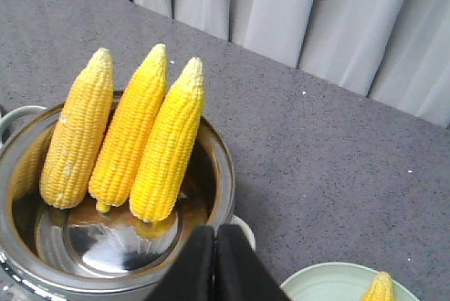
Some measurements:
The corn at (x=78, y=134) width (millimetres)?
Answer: 47
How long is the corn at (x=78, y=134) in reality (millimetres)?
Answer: 176
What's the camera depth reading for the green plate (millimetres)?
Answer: 507
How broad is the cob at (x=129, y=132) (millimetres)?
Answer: 42
